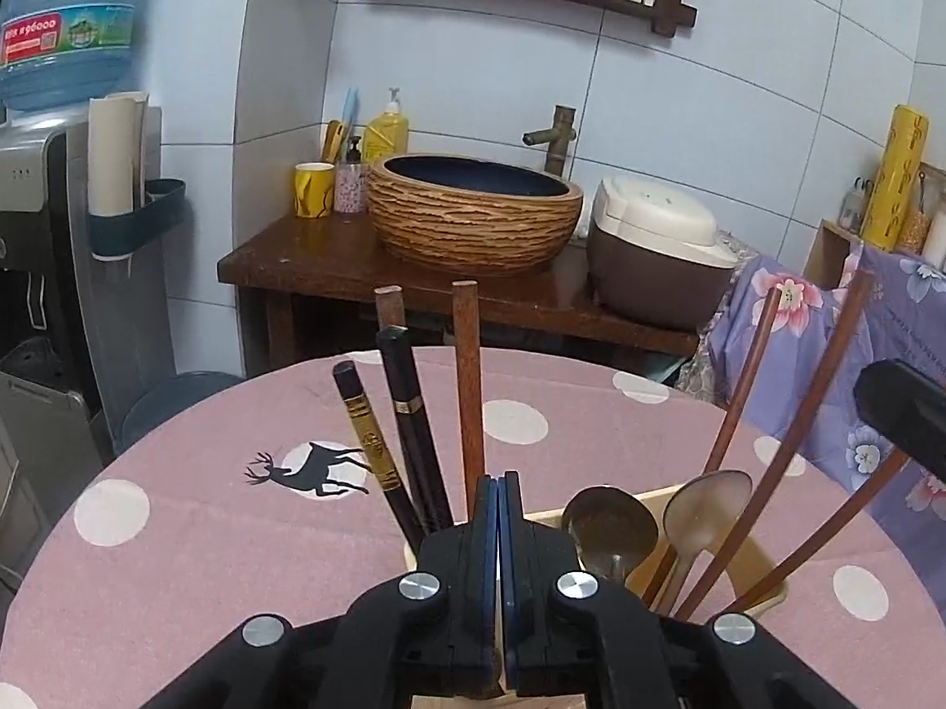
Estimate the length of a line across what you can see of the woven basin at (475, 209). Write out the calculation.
Real span ≈ 34.1 cm
Edges: (366, 201), (571, 236)
Apparent span = √((571 − 366)² + (236 − 201)²) = 208 px
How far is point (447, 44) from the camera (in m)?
0.932
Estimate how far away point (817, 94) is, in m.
0.924
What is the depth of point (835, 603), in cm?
32.4
